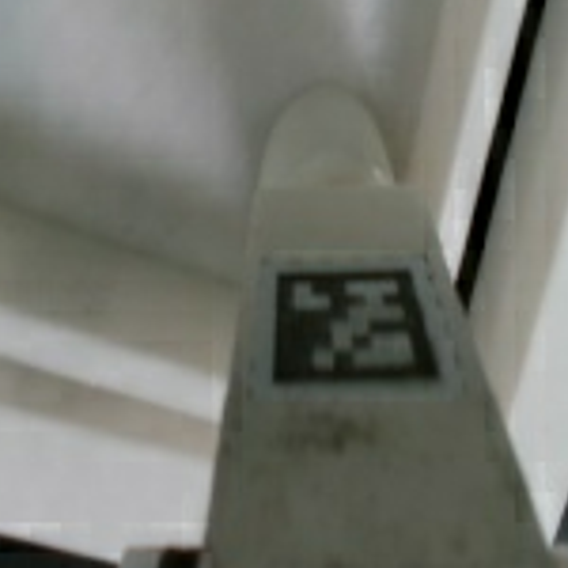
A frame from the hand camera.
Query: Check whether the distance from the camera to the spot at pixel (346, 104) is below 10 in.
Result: Yes
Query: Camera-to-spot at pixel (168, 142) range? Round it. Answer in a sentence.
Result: The distance from the camera to the spot at pixel (168, 142) is 6 in.
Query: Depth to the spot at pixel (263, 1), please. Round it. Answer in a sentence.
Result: The distance between the lens and the spot at pixel (263, 1) is 5 in.
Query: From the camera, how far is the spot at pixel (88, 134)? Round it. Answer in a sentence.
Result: The image puts the spot at pixel (88, 134) at a depth of 6 in.
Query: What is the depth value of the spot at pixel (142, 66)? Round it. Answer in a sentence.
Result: In this image, the depth of the spot at pixel (142, 66) is roughly 5 in.
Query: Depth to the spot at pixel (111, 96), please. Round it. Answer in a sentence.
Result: The distance from the camera to the spot at pixel (111, 96) is 6 in.
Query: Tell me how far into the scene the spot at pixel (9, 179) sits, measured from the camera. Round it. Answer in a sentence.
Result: The range from the camera to the spot at pixel (9, 179) is 6 in.
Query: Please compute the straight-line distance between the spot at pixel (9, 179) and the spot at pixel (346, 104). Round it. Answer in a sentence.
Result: The segment joining the spot at pixel (9, 179) and the spot at pixel (346, 104) has a length of 3 in.
